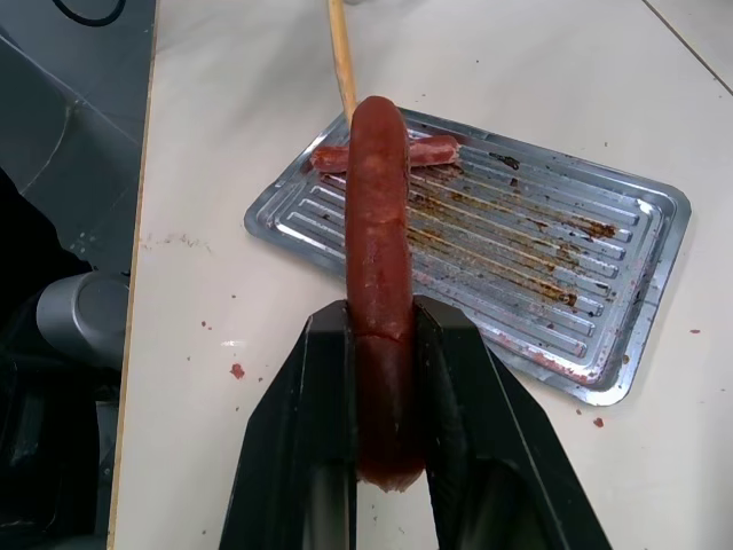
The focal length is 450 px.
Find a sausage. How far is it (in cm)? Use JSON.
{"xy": [378, 252], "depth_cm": 9.0}
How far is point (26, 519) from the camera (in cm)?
31.3
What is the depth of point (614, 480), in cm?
20.0
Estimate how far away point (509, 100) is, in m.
0.316
